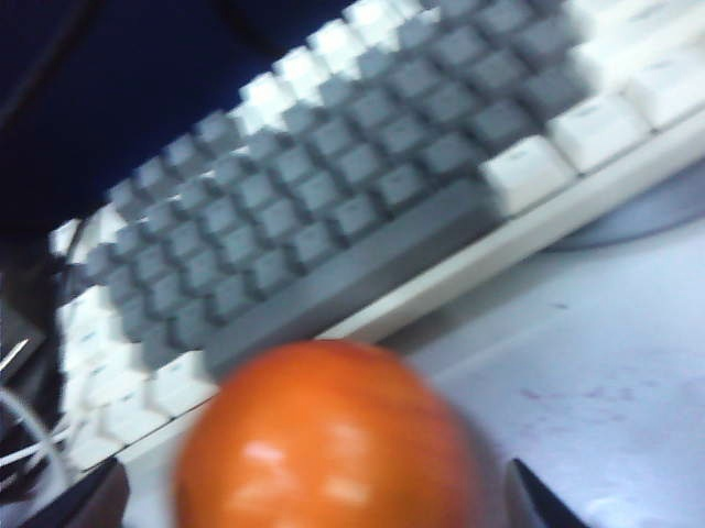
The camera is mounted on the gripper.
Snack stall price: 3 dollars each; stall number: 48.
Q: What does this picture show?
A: It shows a blurry close-up of a round, glossy orange object in front of a grey and white keyboard on a light surface.
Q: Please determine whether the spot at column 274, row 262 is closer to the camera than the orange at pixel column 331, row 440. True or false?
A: False.
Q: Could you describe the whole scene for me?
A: A shiny orange, rounded object sits on a pale surface at the bottom of the view, with dark gripper tips on either side of it. Behind it is a keyboard with grey and white keys, tilted across the view. The upper left is dark, with some cables at the left edge, and the whole image is a bit blurry.
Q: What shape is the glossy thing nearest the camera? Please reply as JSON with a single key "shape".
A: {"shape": "round"}
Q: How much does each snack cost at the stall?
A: 3 dollars each
